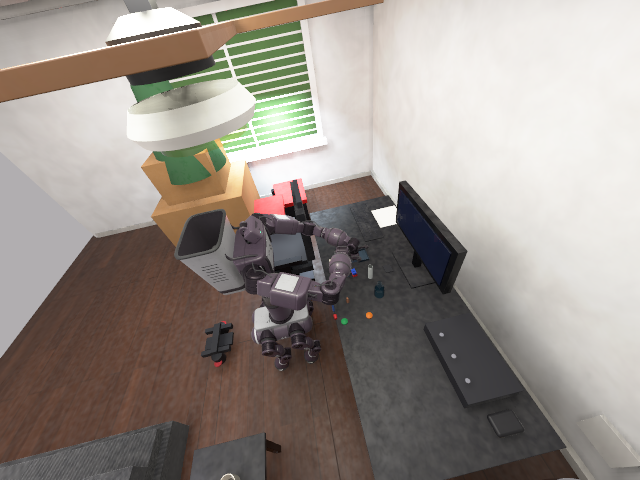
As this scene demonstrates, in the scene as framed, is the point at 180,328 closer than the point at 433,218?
No

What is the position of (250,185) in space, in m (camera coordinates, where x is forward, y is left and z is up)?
(3.366, 0.970, 0.761)

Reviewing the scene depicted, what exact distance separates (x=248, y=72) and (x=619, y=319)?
3774 millimetres

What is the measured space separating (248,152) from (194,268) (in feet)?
9.211

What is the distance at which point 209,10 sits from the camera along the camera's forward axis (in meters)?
2.514

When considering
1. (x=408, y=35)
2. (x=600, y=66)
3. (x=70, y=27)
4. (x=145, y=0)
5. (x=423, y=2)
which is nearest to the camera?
(x=145, y=0)

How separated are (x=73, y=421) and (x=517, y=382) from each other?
338.6cm

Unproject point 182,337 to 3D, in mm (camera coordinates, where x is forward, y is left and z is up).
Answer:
(2537, 1446, -1026)

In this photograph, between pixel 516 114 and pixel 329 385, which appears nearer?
pixel 516 114

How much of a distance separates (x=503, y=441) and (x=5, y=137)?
550.4cm

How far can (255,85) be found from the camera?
3.050 metres

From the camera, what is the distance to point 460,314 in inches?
60.34

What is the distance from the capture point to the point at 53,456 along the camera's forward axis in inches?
66.06

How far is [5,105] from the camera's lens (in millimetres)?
2763

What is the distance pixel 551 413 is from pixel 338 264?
5.898 feet

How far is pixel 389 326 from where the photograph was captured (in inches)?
60.86

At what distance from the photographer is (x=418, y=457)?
110.2 centimetres

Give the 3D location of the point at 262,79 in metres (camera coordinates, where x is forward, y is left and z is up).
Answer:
(3.021, 0.720, 2.010)

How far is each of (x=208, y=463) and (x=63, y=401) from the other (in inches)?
76.36

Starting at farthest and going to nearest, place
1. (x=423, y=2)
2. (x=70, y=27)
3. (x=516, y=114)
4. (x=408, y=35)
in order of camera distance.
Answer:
(x=70, y=27) → (x=408, y=35) → (x=423, y=2) → (x=516, y=114)

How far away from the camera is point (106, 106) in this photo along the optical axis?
115.50 inches

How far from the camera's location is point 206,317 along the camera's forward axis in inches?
104.97
